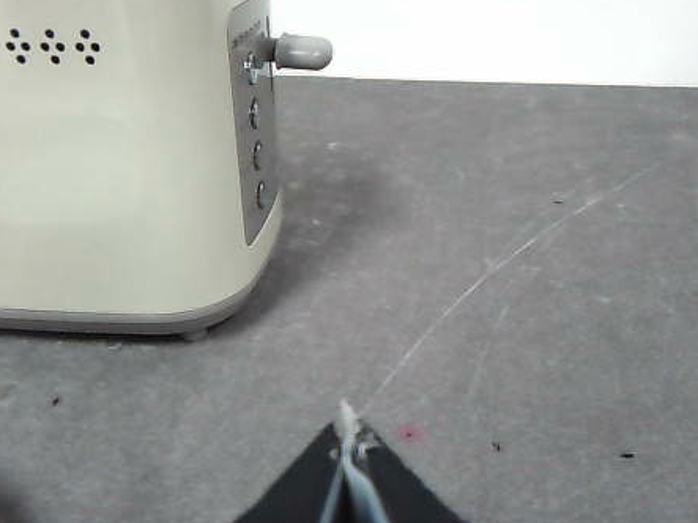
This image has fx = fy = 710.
In this picture, how far from the camera is the toaster at (52,133)? No need to be exact.
Answer:
About 11 inches.
For my depth test, please say which of the surface at (394,273) and the surface at (141,382) is the farther object.
Answer:
The surface at (394,273).
Can you tell how far the surface at (309,103) is from the camera? No need to be exact.
Answer:
About 27 inches.
